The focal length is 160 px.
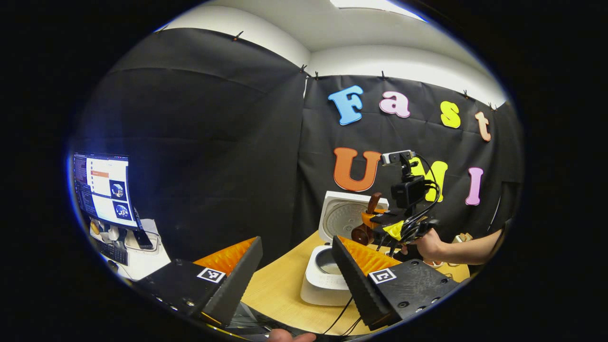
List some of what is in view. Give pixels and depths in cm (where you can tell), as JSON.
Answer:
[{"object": "lit monitor", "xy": [101, 188]}, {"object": "rice cooker", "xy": [322, 280], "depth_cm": 28.2}, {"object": "wooden table", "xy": [280, 285], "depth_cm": 37.4}, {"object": "inner pot", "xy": [329, 261], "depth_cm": 49.4}, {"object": "cable", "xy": [338, 317]}, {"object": "lid", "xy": [342, 212], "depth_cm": 47.8}]

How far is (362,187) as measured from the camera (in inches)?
35.40

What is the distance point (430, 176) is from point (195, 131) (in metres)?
1.289

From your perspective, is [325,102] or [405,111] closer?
[405,111]

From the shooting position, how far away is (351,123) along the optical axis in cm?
93.5

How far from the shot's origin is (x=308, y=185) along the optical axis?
3.373 feet

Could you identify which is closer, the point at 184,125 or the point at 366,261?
the point at 366,261

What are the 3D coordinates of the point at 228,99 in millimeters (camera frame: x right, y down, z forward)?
(-357, -400, 589)

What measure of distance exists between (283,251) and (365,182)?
2.694ft

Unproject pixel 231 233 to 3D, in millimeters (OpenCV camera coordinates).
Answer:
(-384, 369, 696)

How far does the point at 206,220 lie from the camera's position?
1.943 ft

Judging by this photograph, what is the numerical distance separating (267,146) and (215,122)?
13.05 inches

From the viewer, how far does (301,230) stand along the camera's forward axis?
103.1cm

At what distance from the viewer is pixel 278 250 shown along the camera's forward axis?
3.177 ft

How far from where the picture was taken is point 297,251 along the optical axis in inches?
24.39

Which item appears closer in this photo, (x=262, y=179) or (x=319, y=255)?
(x=319, y=255)

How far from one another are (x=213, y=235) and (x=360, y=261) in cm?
77.6

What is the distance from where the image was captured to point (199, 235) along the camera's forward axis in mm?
557
